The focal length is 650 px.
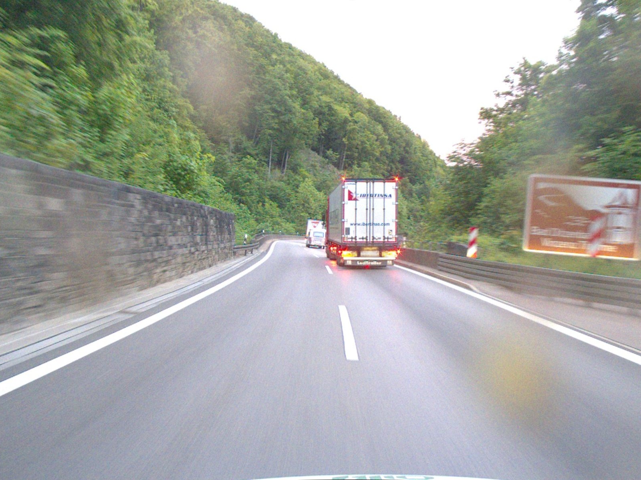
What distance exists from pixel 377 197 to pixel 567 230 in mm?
9639

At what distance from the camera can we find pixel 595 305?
16433 mm

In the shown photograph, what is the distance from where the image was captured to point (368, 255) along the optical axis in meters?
28.5

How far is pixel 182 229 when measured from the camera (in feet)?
72.3

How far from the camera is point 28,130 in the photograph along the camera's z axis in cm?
1560

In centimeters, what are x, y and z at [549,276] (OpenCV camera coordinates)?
(613, 94, 1708)

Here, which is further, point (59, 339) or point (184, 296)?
point (184, 296)

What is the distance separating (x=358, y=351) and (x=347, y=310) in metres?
4.83

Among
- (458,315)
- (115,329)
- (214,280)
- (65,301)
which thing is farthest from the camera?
(214,280)

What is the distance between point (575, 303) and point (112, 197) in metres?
11.9

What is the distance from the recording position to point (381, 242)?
2824 centimetres

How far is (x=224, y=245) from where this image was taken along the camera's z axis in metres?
32.7

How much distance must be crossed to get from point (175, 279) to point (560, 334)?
13.4m

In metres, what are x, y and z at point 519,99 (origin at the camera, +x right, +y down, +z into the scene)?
(20.59, -13.93, 66.12)

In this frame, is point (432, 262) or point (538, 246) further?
point (432, 262)

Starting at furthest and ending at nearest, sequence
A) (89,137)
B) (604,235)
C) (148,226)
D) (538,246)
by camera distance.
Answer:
(89,137) > (538,246) > (604,235) > (148,226)

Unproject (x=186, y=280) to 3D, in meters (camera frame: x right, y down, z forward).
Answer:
(-4.46, 1.27, 21.73)

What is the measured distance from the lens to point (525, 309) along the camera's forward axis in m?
13.9

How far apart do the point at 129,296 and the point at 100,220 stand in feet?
7.62

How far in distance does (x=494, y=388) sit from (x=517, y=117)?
50956 millimetres

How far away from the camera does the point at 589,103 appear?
39.3 m

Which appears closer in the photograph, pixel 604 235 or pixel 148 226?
pixel 148 226

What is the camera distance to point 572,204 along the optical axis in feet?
66.8
